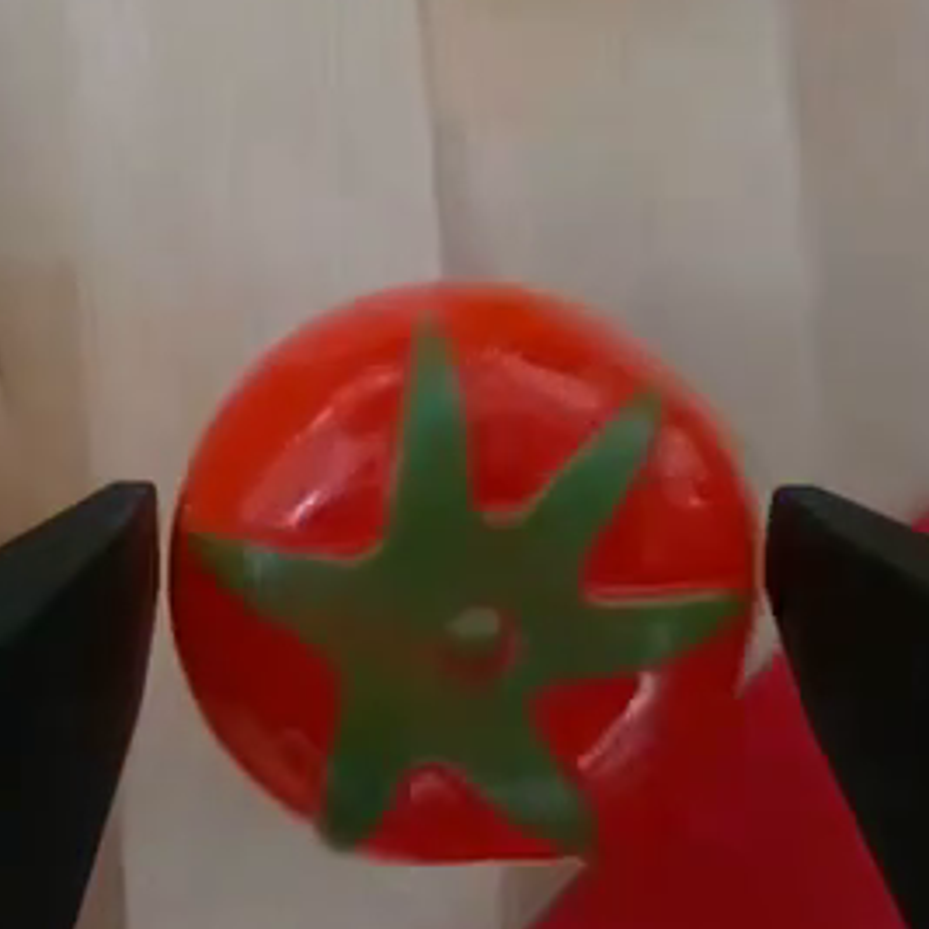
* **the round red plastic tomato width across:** 5.1 cm
